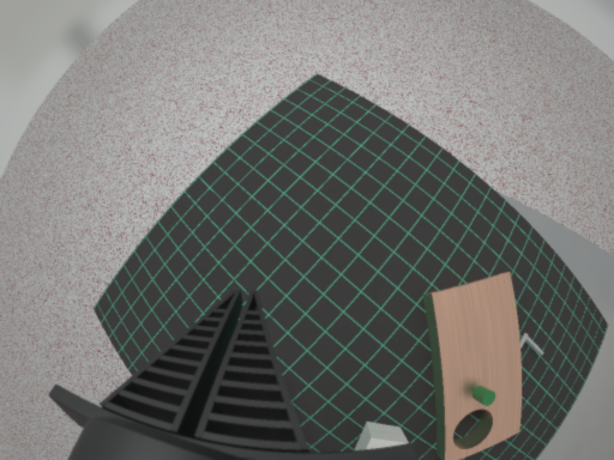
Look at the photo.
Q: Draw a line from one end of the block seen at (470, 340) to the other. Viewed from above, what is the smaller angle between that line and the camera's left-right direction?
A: 82 deg.
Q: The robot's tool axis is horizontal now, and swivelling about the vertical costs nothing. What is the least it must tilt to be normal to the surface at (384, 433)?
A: 0 deg.
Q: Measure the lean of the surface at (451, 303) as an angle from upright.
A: 90 deg.
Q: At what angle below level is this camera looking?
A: 72 deg.
